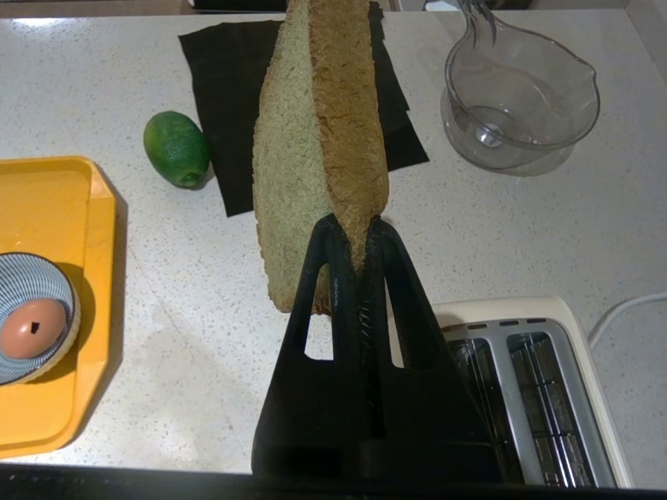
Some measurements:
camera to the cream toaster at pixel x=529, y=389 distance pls Close to 293 millimeters.
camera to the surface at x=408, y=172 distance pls Close to 549 millimeters.
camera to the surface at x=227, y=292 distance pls Close to 462 millimeters.
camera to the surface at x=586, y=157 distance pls Close to 601 millimeters.
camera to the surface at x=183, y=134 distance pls Close to 463 millimeters.
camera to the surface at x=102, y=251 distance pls Close to 434 millimeters.
